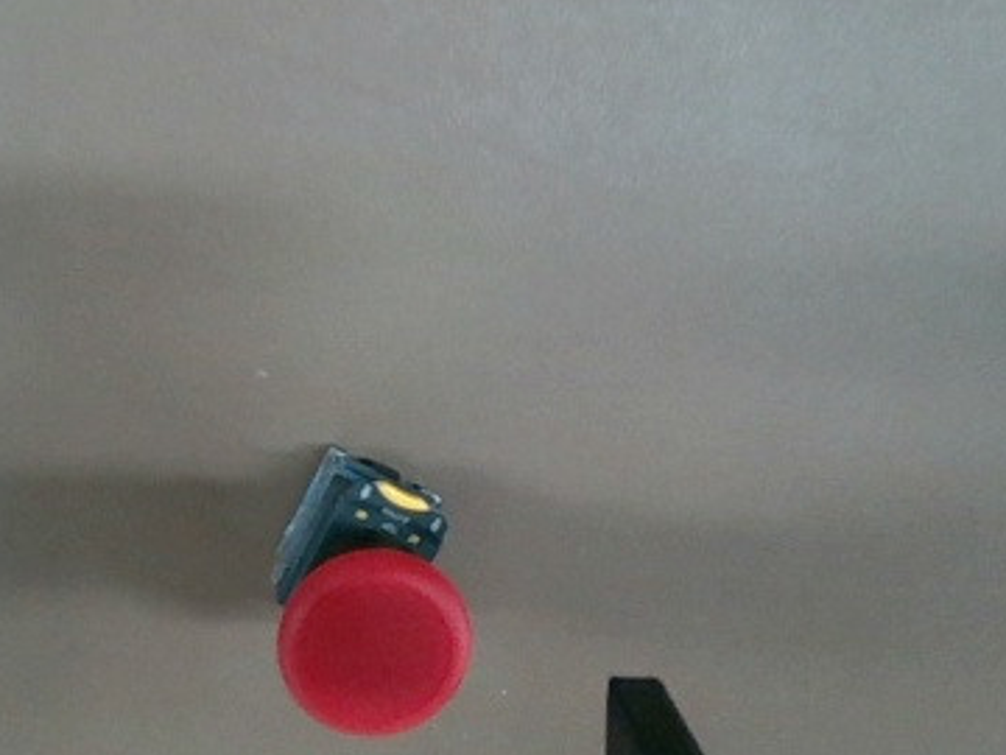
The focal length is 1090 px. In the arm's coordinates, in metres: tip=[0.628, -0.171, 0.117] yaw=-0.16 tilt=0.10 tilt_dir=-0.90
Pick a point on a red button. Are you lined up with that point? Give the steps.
Red button: at (373, 636)
Going straight down, the gripper lands at: (288, 463)
Offset right in the image ≈ 0.016 m
Offset up in the image ≈ -0.013 m
Image right, in the arm's axes = (cos(yaw), sin(yaw)) = (cos(-0.16), sin(-0.16)) = (0.987, -0.159)
Image up, in the arm's axes = (-sin(yaw), cos(yaw)) = (0.159, 0.987)
Move = offset right * image right + offset up * image up = 0.016 * (0.987, -0.159) + (-0.013) * (0.159, 0.987) = (0.014, -0.015) m
Goal = tip + move = (0.628, -0.171) + (0.014, -0.015) = (0.642, -0.186) m
Length of the move = sqrt(0.014^2 + (-0.015)^2) = 0.021 m
Lined up (within 0.02 m)? 0.021 >= 0.02, so no
